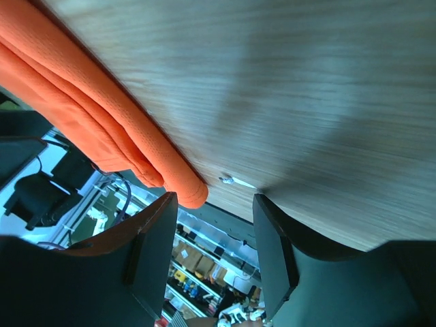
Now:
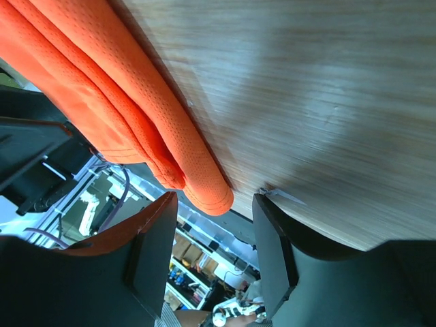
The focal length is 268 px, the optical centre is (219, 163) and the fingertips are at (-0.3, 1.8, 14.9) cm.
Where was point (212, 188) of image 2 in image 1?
[184, 182]
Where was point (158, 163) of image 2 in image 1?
[137, 165]
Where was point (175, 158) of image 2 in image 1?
[148, 158]
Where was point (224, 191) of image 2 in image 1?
[197, 185]
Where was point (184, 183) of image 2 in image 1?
[163, 181]
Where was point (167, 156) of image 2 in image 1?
[142, 158]
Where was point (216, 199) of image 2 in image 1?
[190, 193]
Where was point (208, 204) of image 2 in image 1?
[184, 197]
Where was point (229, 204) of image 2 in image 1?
[203, 196]
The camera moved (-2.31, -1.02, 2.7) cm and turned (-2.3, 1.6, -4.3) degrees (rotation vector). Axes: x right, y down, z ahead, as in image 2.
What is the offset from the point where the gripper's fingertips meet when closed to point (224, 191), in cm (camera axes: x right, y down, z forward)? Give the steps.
Match in image 1: (197, 185)
Lens distortion: small
Corrected for the turn = (197, 185) rotated by (2.3, -1.6, 4.3) degrees = (188, 172)
Parallax in x = 188 − 224 = -36 px
Pixels from centre = 188 − 219 = -31 px
Depth = (focal length × move right − pixels from centre × move ahead) ÷ parallax = (268 × (-2.31) − (-31) × 2.7) ÷ (-36) = (-619.08 − (-83.7)) ÷ (-36) = -535.38 ÷ (-36) = 14.9 cm
Right of the camera = (x − centre x) × depth ÷ focal length = (224 − 219) × 14.9 ÷ 268 = 0.3 cm
Down from the camera = (y − centre y) × depth ÷ focal length = (191 − 163) × 14.9 ÷ 268 = 1.6 cm
From the fingertips = (right, down, depth) − fingertips = (0.3, 1.6, 14.9) − (-0.3, 1.8, 14.9) = (0.6, -0.2, 0.0) cm
If I closed now, would that point be between the fingertips? yes
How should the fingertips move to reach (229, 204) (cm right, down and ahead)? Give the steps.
Match in image 1: (203, 196)
Lens distortion: small
Corrected for the turn = (203, 196) rotated by (2.3, -1.6, 4.3) degrees = (194, 184)
Parallax in x = 194 − 229 = -35 px
Pixels from centre = 194 − 219 = -25 px
Depth = (focal length × move right − pixels from centre × move ahead) ÷ parallax = (268 × (-2.31) − (-25) × 2.7) ÷ (-35) = (-619.08 − (-67.5)) ÷ (-35) = -551.58 ÷ (-35) = 15.8 cm
Right of the camera = (x − centre x) × depth ÷ focal length = (229 − 219) × 15.8 ÷ 268 = 0.6 cm
Down from the camera = (y − centre y) × depth ÷ focal length = (204 − 163) × 15.8 ÷ 268 = 2.4 cm
From the fingertips = (right, down, depth) − fingertips = (0.6, 2.4, 15.8) − (-0.3, 1.8, 14.9) = (0.9, 0.6, 0.9) cm
If I closed now, would that point be between the fingertips? maybe
